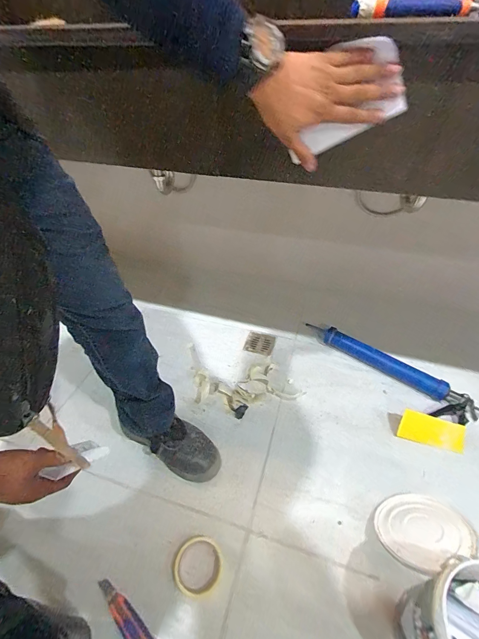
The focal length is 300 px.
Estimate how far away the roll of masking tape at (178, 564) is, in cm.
58.9
